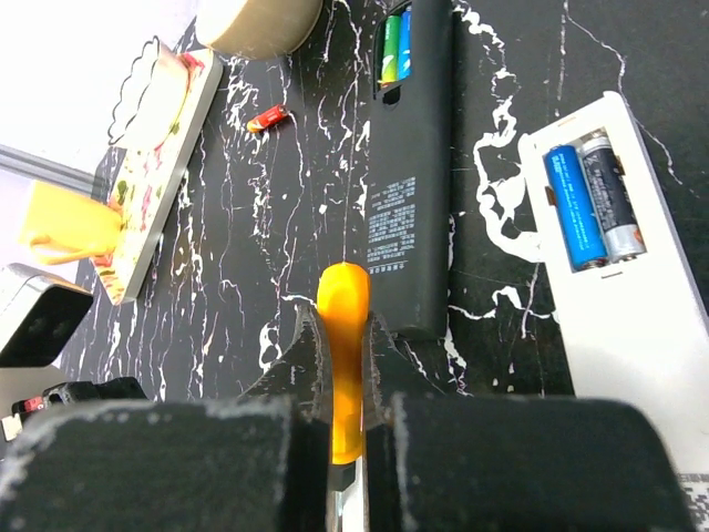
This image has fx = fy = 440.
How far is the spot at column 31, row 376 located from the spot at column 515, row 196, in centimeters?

about 23.1 cm

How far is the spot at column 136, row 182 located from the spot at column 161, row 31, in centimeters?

about 22.5 cm

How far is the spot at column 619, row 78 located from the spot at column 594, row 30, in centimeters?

about 2.7 cm

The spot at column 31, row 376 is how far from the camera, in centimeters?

about 19.8 cm

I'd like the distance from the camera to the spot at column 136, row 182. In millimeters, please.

about 569 mm

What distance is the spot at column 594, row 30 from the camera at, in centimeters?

about 17.1 cm

